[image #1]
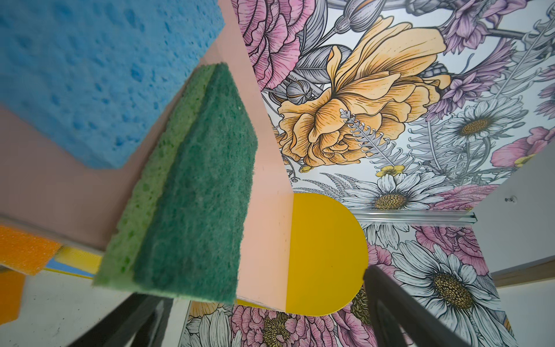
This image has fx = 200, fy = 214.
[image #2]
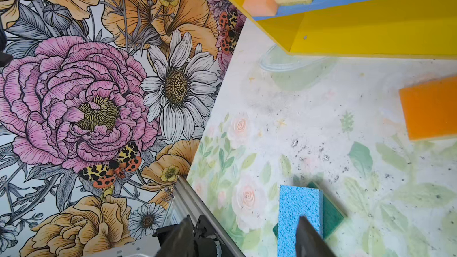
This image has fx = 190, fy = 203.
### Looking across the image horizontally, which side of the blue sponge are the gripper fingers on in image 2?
Left

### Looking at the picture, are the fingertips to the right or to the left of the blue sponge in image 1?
Right

